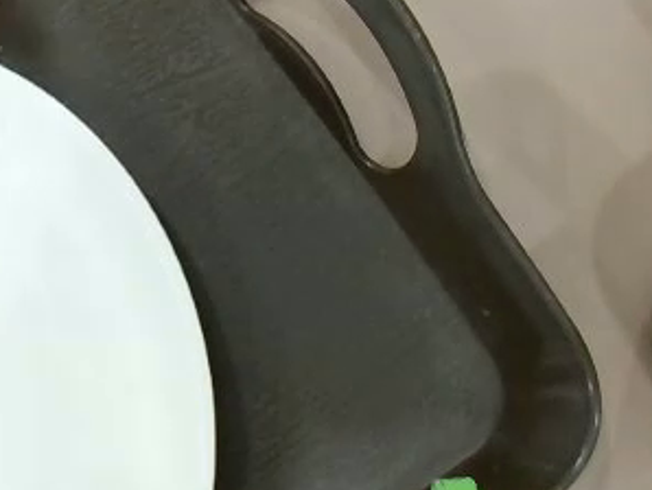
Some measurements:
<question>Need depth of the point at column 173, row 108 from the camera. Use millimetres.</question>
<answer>Roughly 243 mm.</answer>
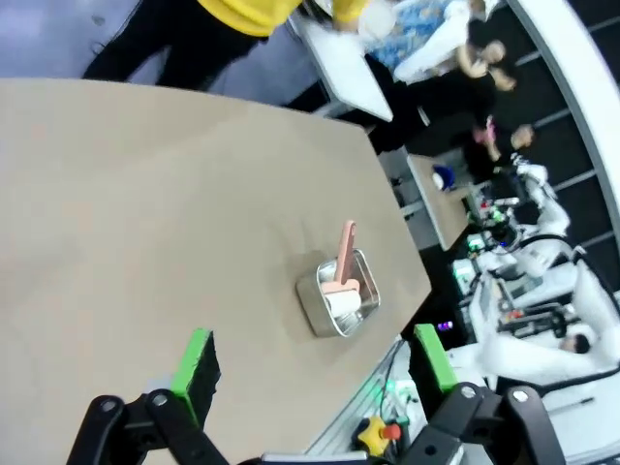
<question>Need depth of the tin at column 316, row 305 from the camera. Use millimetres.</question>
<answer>Roughly 546 mm.</answer>
